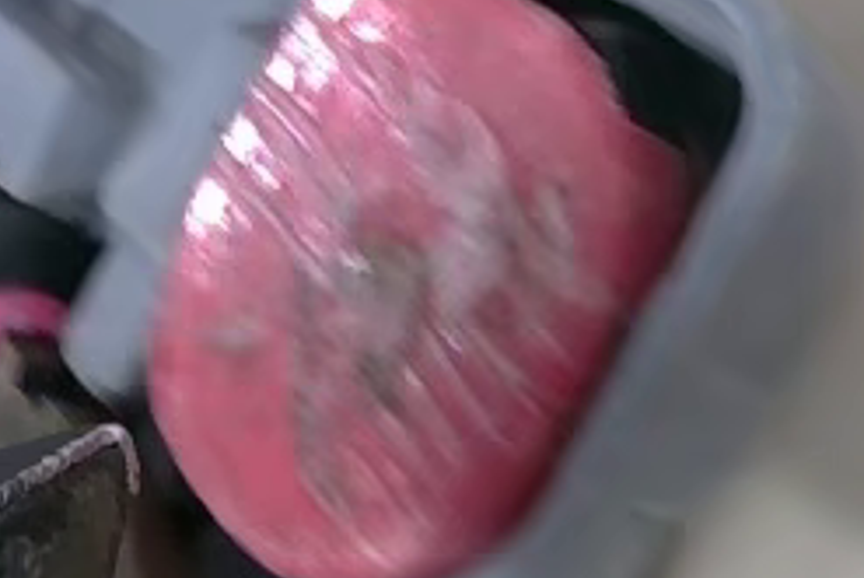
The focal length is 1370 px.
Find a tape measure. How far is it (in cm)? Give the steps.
Pixel: (411, 246)
Edges: (249, 546), (550, 13)
Apparent span = √((550 - 249)² + (546 - 13)²) = 612 px
Physical span ≈ 5.2 cm
Distance = focal length · physical span / apparent span = 1370 · 5.2 / 612 = 11.6 cm
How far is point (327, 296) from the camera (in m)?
0.117
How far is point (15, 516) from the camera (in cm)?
7.7
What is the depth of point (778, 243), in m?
0.099
